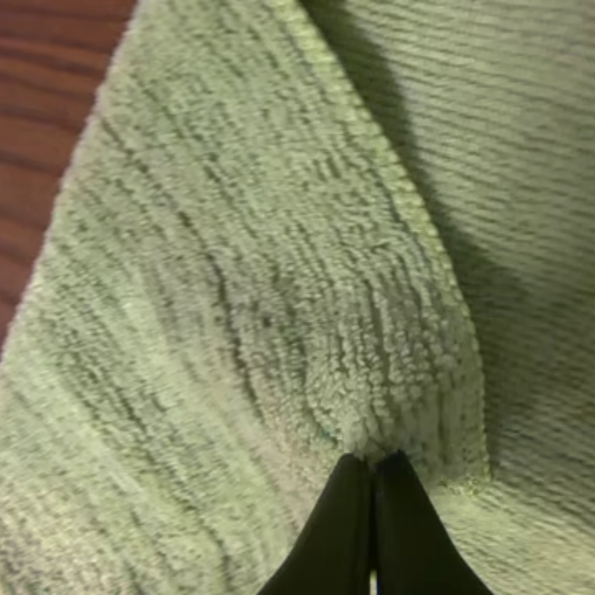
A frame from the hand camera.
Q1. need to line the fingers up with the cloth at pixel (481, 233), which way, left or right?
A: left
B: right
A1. B

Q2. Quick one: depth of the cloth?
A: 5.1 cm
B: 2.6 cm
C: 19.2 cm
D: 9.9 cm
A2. D

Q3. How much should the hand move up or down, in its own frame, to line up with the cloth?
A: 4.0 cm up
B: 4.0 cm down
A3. A

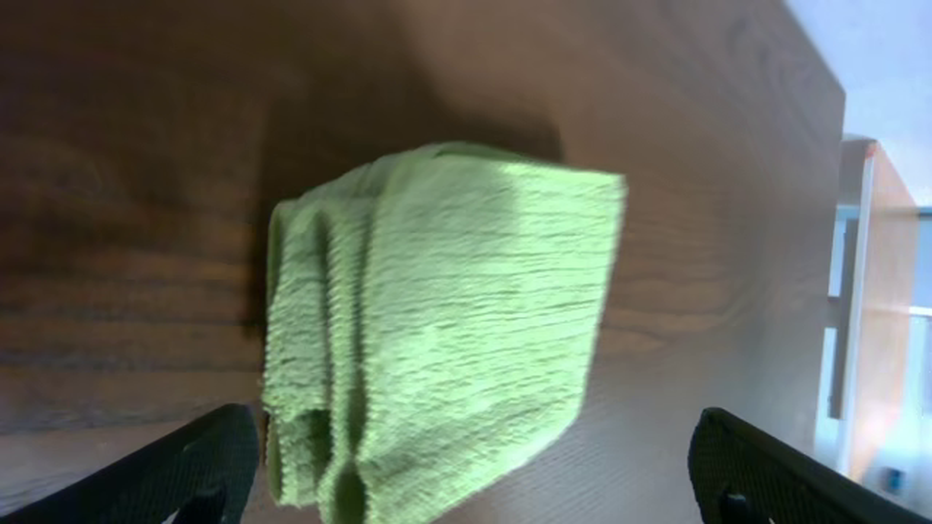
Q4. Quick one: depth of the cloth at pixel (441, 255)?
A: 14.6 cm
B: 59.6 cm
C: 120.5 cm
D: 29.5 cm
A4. A

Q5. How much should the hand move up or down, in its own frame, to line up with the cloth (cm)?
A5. 1.0 cm up.

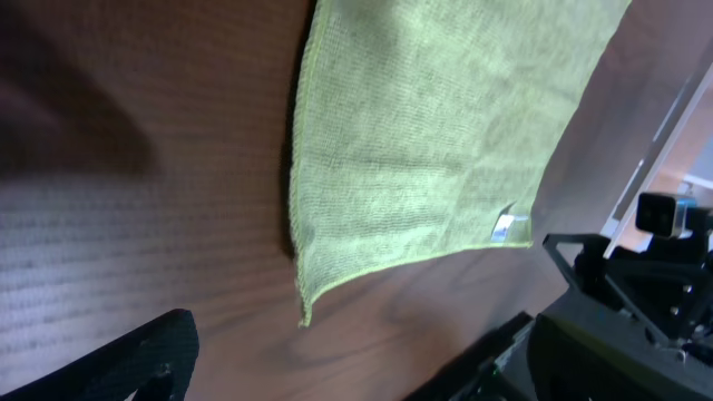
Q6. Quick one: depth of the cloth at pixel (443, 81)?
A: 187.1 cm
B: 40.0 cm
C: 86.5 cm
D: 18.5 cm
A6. D

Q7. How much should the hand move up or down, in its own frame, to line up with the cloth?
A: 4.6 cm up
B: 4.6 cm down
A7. A

